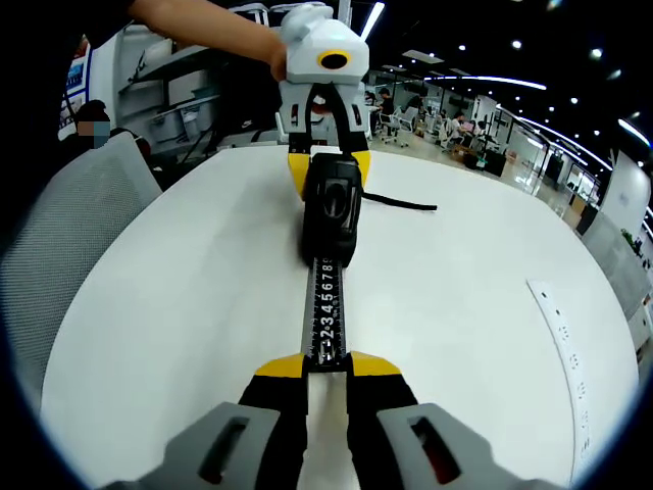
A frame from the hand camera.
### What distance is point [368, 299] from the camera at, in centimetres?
17.0 cm

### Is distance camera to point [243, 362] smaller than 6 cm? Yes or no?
no

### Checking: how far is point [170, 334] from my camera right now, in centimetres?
12.5 cm

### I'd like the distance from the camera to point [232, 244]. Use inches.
8.2 in

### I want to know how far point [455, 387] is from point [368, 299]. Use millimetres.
100 mm

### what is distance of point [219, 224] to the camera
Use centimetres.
23.3 cm

